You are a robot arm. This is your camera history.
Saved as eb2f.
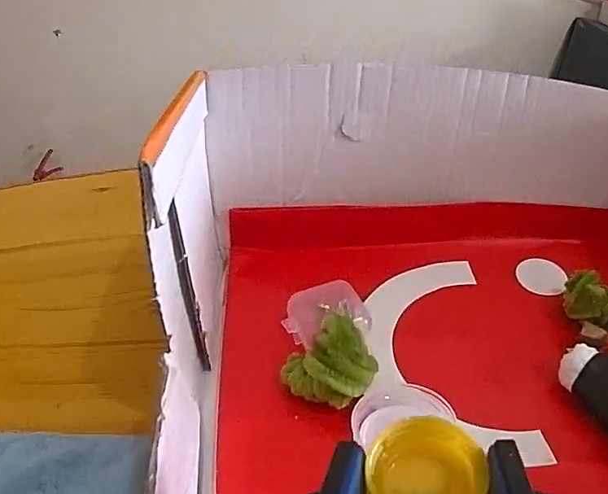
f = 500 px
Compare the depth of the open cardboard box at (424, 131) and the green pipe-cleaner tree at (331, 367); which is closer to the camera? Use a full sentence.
Comparing how far the open cardboard box at (424, 131) and the green pipe-cleaner tree at (331, 367) are from the camera, the nearer is the green pipe-cleaner tree.
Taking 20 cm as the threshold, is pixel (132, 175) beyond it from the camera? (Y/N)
Y
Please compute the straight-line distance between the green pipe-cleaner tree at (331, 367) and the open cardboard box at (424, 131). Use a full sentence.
Taking depth into account, the green pipe-cleaner tree at (331, 367) and the open cardboard box at (424, 131) are 13.9 cm apart.
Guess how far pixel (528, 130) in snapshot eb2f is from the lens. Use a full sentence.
Relative to the camera, pixel (528, 130) in snapshot eb2f sits at a depth of 25.7 cm.
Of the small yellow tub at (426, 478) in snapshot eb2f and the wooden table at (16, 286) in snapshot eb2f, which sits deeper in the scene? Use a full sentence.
Seen from the camera, of the small yellow tub at (426, 478) in snapshot eb2f and the wooden table at (16, 286) in snapshot eb2f the further one is the wooden table.
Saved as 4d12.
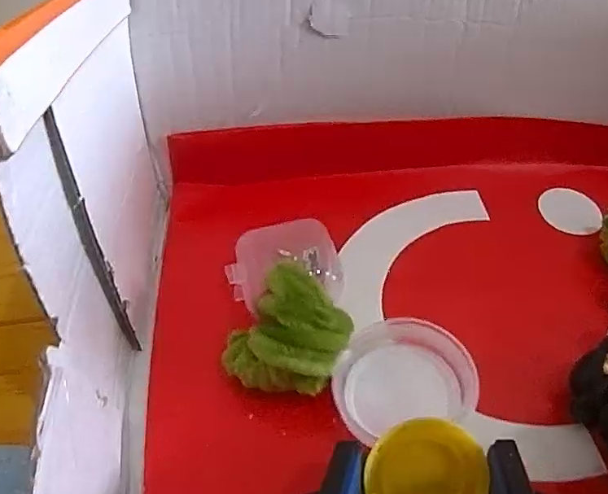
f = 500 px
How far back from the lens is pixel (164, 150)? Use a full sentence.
In camera coordinates, pixel (164, 150) has a depth of 21.1 cm.
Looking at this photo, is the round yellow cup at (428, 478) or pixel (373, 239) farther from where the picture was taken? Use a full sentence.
Comparing how far the round yellow cup at (428, 478) and pixel (373, 239) are from the camera, the farther is pixel (373, 239).
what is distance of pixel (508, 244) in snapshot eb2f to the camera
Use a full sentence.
Pixel (508, 244) in snapshot eb2f appears at a camera distance of 29.0 cm.
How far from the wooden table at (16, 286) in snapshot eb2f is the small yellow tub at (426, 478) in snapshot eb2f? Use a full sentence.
The distance from the small yellow tub at (426, 478) in snapshot eb2f to the wooden table at (16, 286) in snapshot eb2f is 29.4 cm.
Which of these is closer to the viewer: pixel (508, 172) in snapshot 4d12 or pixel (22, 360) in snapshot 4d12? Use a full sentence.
Between pixel (508, 172) in snapshot 4d12 and pixel (22, 360) in snapshot 4d12, the one more in the foreground is pixel (22, 360) in snapshot 4d12.
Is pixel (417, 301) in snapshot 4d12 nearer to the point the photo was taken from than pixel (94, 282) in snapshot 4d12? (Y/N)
N
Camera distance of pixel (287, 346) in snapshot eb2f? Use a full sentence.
Judging by eye, pixel (287, 346) in snapshot eb2f is 23.1 cm from the camera.
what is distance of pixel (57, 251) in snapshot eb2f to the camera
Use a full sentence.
Pixel (57, 251) in snapshot eb2f has a depth from the camera of 32.2 cm.
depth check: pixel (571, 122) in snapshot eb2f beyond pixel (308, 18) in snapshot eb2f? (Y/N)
N
